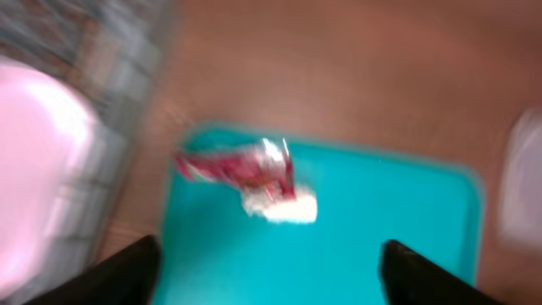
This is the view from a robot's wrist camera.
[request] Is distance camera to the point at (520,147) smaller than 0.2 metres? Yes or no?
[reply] no
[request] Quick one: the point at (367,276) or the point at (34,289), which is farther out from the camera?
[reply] the point at (367,276)
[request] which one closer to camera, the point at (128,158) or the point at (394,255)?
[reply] the point at (394,255)
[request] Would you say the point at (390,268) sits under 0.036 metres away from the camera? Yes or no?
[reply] no
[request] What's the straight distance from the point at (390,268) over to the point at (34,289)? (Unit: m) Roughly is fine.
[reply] about 0.36 metres
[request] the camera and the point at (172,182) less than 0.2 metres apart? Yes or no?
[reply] no
